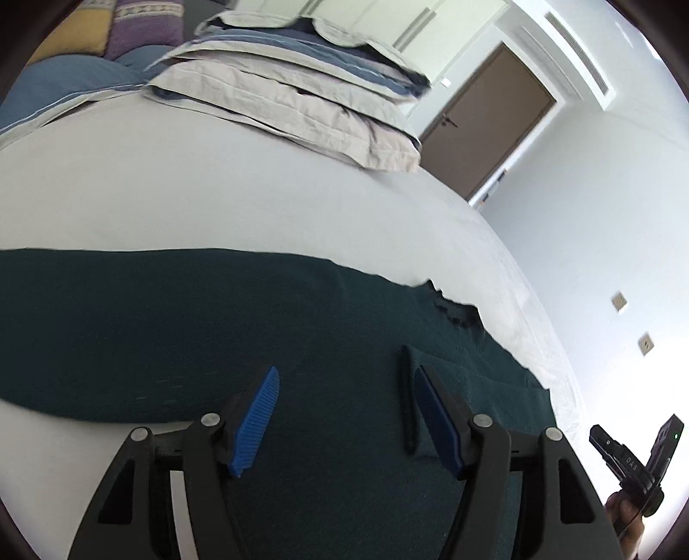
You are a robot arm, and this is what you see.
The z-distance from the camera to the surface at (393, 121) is 51.3 cm.
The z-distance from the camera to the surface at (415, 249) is 44.1 cm.
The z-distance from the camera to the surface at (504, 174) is 226.3 cm.
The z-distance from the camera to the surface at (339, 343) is 20.7 cm.
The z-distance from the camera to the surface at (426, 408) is 9.5 cm.
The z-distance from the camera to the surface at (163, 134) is 27.6 cm.
